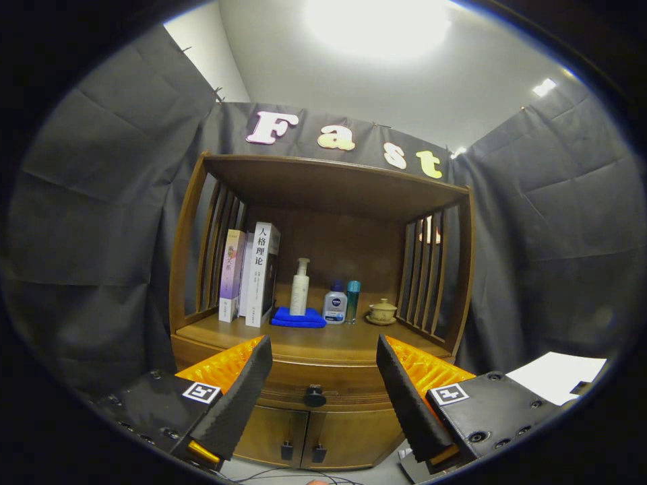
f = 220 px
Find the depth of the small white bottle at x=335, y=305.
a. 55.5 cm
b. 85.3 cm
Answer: a
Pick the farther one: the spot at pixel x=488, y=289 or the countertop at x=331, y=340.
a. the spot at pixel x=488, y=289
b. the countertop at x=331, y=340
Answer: a
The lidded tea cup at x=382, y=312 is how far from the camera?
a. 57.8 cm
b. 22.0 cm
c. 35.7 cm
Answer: a
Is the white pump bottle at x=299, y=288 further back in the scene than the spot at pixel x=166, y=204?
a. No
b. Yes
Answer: a
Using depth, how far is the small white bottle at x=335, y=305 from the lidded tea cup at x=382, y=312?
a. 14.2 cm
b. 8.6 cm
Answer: a
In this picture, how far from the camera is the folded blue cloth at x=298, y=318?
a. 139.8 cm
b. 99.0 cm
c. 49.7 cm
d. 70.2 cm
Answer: c
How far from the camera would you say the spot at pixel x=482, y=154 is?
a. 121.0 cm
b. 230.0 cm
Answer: a
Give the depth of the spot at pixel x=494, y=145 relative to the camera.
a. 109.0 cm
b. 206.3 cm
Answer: a
